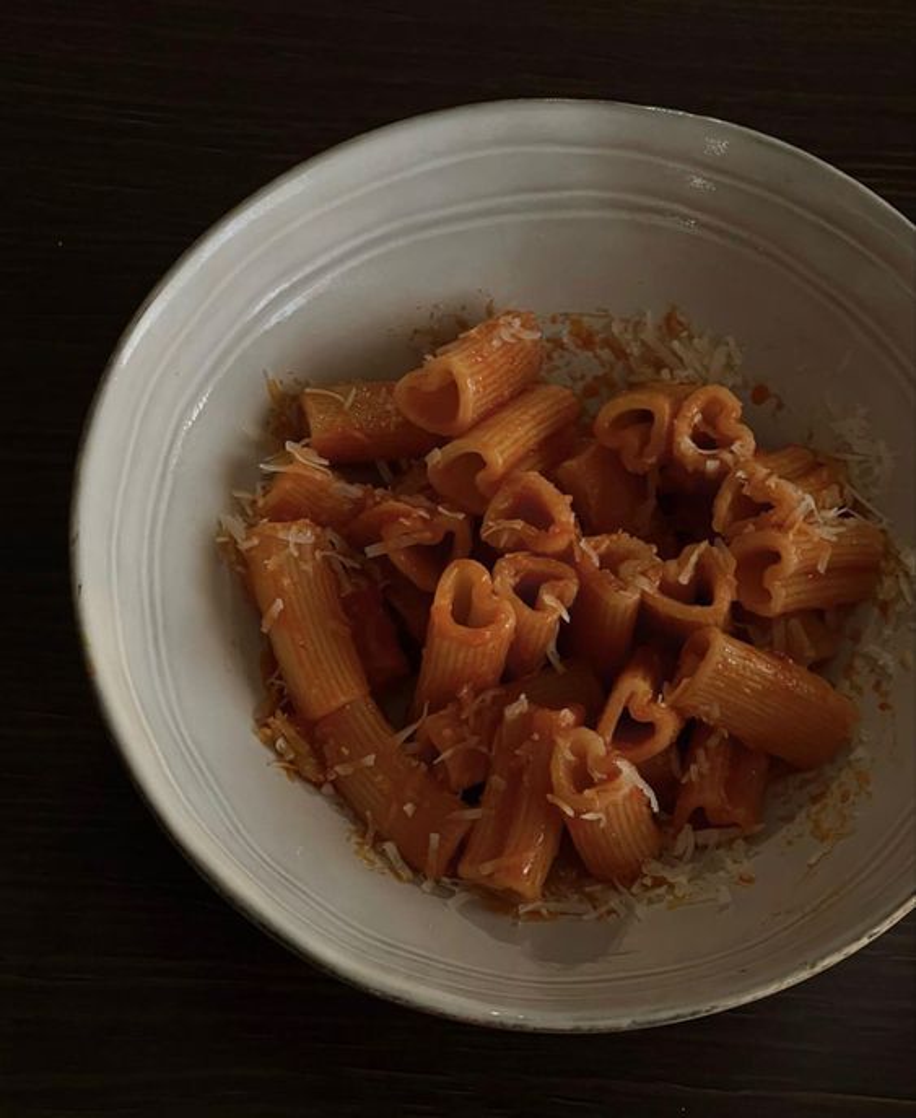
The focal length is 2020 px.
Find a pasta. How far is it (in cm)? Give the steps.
Pixel: (550, 609)
Opposite edges: (248, 585), (843, 628)
Apparent size = sqrt((843 - 248)^2 + (628 - 585)^2) = 597 px
Actual size ≈ 14.0 cm
Depth = focal length * actual size / apparent size = 2020 * 14.0 / 597 = 47.4 cm
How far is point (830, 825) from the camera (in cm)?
46.0
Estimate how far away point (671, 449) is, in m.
0.487
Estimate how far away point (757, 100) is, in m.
0.571
